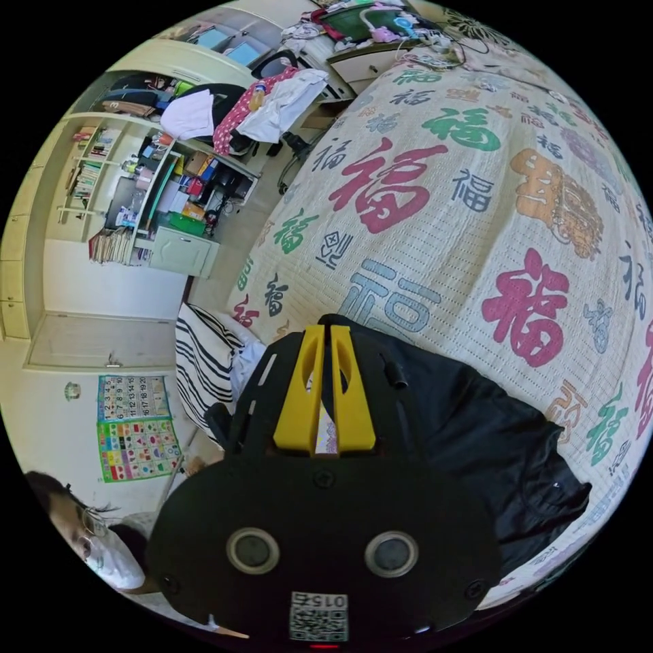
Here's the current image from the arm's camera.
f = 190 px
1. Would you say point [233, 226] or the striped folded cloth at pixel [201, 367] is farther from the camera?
Point [233, 226]
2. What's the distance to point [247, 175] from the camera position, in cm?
139 centimetres
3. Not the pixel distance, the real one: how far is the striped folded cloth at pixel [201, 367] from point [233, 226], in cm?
182 centimetres
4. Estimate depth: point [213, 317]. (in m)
0.44 metres
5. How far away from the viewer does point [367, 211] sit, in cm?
27 centimetres
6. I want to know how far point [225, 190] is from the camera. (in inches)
56 inches
